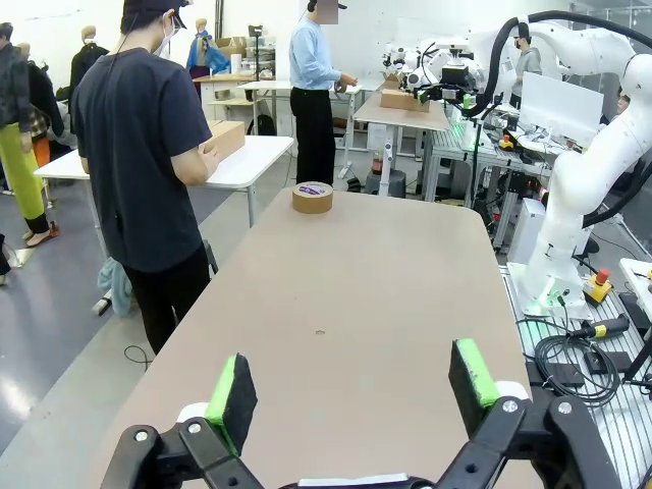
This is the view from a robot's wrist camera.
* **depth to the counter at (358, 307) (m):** 0.66
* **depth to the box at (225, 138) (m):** 1.34
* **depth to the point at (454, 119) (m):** 2.64
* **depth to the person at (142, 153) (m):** 0.81
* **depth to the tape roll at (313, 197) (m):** 0.95
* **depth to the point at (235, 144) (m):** 1.44
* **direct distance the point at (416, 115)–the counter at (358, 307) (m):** 1.95
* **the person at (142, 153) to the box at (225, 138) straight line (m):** 0.56
